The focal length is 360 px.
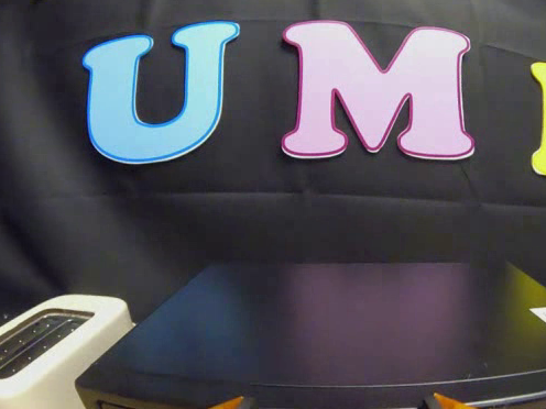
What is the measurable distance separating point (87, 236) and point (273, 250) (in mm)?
379

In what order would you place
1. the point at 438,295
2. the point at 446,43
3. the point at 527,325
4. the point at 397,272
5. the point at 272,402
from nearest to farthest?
the point at 272,402 < the point at 527,325 < the point at 438,295 < the point at 397,272 < the point at 446,43

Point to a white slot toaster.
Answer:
[37,374]

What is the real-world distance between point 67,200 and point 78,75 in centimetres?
30.0

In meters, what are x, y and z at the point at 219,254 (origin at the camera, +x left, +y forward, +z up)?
(0.099, 0.651, -0.102)

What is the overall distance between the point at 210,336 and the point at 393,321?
0.369ft

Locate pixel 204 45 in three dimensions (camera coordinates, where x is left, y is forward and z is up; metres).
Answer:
(0.144, 0.624, 0.352)

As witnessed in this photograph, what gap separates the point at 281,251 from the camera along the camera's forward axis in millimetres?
644

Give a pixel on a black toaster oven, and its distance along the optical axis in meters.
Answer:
[351, 330], 0.195 meters

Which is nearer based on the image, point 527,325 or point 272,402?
point 272,402

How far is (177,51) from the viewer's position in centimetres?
62.8

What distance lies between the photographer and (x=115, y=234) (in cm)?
65.7

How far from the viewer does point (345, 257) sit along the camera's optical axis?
638 millimetres

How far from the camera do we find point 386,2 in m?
0.602

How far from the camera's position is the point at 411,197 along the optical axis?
625 millimetres

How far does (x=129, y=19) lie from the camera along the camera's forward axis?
627mm

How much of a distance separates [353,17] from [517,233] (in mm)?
606

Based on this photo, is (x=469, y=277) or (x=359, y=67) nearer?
(x=469, y=277)

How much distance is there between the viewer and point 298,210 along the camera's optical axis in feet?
2.089
